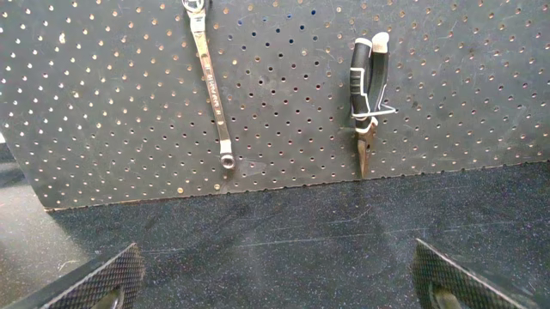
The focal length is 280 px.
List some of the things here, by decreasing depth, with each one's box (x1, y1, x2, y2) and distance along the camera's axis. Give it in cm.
- black pegboard: [0, 0, 550, 208], 33.1 cm
- metal wrench: [182, 0, 235, 169], 32.9 cm
- black needle-nose pliers: [350, 32, 395, 178], 28.1 cm

